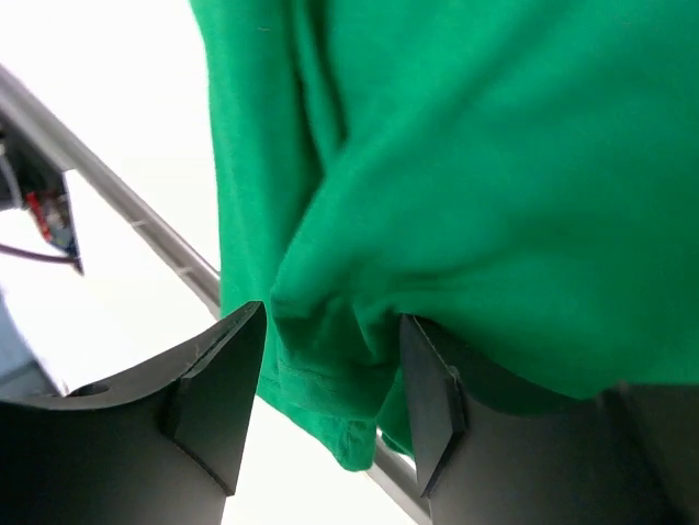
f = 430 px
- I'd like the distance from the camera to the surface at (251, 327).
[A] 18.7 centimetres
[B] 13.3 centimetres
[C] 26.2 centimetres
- B
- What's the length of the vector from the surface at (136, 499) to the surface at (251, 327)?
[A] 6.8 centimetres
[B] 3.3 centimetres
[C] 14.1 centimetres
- A
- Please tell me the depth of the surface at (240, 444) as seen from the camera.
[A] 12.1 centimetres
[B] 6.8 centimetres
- A
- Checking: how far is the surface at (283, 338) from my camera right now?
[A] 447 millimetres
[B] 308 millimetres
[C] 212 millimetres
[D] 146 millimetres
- D
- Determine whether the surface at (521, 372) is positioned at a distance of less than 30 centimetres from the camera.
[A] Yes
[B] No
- A
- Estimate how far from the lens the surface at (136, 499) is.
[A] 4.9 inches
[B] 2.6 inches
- B
